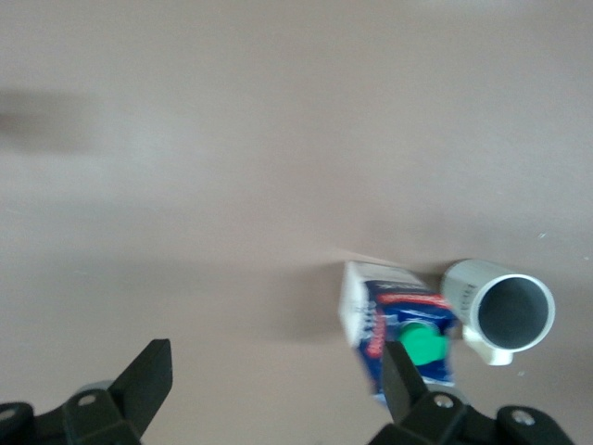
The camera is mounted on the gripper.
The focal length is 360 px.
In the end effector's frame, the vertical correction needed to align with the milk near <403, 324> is 2 centimeters down.
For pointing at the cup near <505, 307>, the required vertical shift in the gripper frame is down.
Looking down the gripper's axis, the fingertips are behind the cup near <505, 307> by 26 centimeters.
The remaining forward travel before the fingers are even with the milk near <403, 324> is 11 centimeters.
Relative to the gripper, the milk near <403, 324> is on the right.
